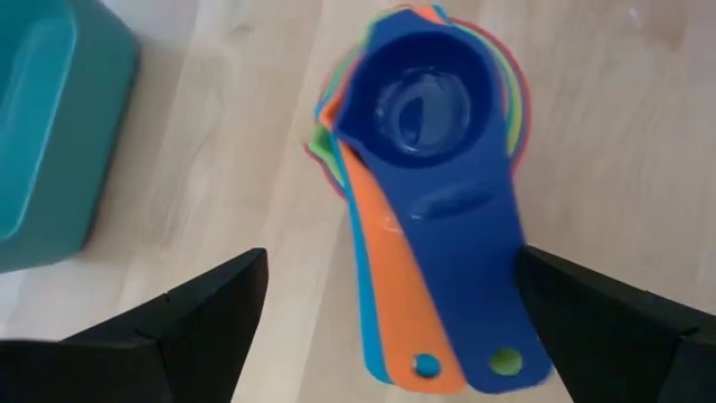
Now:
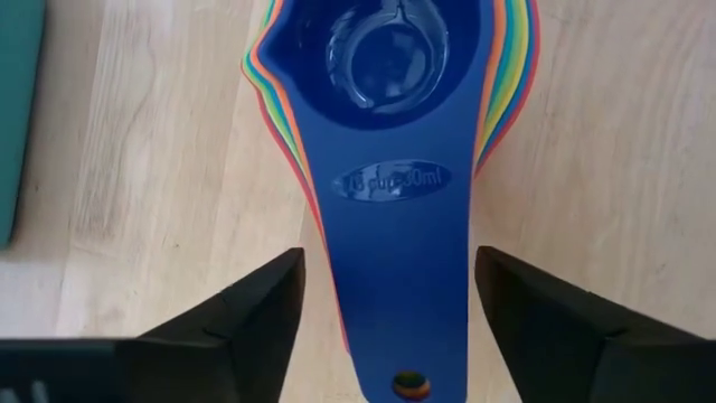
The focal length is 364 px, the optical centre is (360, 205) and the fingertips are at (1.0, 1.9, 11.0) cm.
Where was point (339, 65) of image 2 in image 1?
[387, 120]
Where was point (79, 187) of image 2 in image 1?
[147, 203]
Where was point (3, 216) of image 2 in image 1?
[84, 223]
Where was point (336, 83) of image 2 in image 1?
[384, 133]
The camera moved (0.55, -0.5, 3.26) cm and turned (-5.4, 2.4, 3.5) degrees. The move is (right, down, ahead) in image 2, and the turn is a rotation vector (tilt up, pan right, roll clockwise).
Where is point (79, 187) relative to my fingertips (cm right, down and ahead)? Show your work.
In image 1: (147, 203)
Lens distortion: small
With the camera's turn undone = (147, 203) rotated by (5.4, -2.4, -3.5) degrees = (124, 182)
Parallax in x = 124 - 79 = 45 px
Pixels from centre = 124 - 360 = -236 px
Depth = (focal length * move right - pixels from centre * move ahead) / parallax = (364 * 0.55 - (-236) * 3.26) / 45 = (200.2 - (-769.36)) / 45 = 969.56 / 45 = 21.5 cm
Right of the camera ~ -16.9 cm
Down from the camera ~ -1.1 cm
Offset = (right, down, depth) - fingertips = (-16.9, -1.1, 21.5) - (1.0, 1.9, 11.0) = (-17.9, -3.0, 10.5) cm
Is that point where the fingertips would close? no
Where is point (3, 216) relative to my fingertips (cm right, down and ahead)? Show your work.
In image 1: (84, 223)
Lens distortion: small
With the camera's turn undone = (84, 223) rotated by (5.4, -2.4, -3.5) degrees = (61, 207)
Parallax in x = 61 - 3 = 58 px
Pixels from centre = 61 - 360 = -299 px
Depth = (focal length * move right - pixels from centre * move ahead) / parallax = (364 * 0.55 - (-299) * 3.26) / 58 = (200.2 - (-974.74)) / 58 = 1174.94 / 58 = 20.3 cm
Right of the camera ~ -20.2 cm
Down from the camera ~ 0.6 cm
Offset = (right, down, depth) - fingertips = (-20.2, 0.6, 20.3) - (1.0, 1.9, 11.0) = (-21.2, -1.3, 9.3) cm
Is that point where the fingertips would close? no
